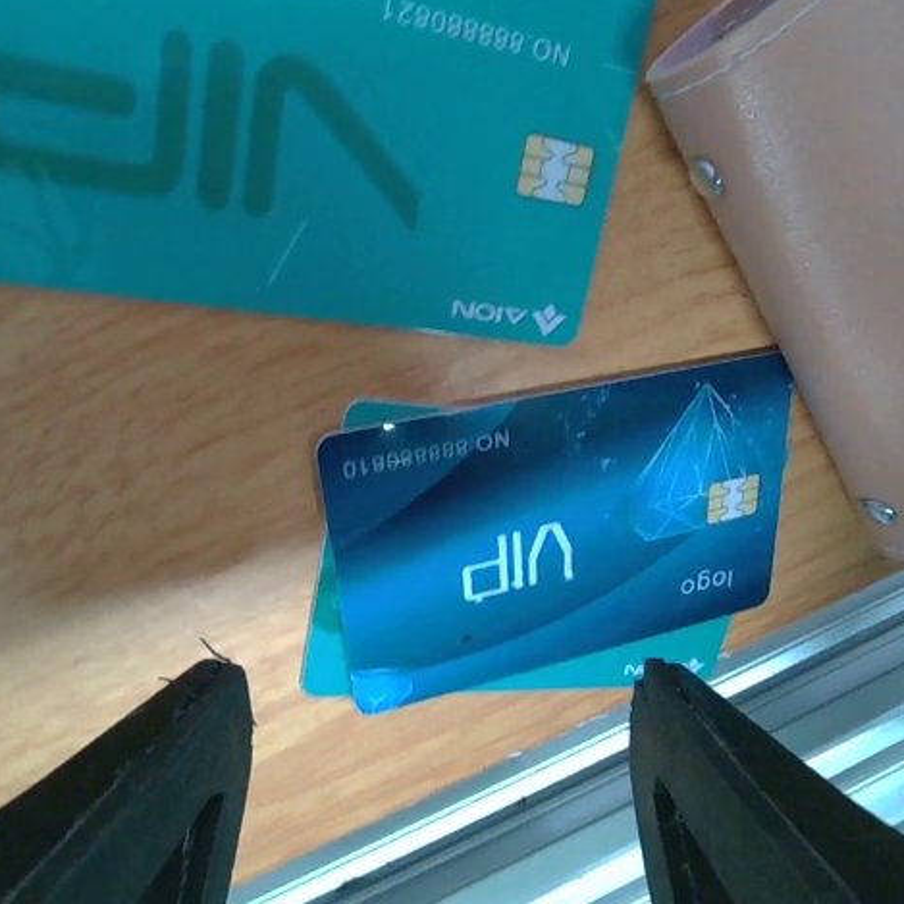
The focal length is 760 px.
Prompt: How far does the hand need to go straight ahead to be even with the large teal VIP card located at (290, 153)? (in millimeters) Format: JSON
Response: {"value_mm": 34}

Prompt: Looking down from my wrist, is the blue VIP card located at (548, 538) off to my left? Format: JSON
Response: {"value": false}

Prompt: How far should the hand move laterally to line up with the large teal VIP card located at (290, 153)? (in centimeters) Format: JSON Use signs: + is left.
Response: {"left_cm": 2.0}

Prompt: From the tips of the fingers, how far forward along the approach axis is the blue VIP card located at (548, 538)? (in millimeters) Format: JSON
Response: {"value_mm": 40}

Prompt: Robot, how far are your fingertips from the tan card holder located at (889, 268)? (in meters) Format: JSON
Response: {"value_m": 0.090}

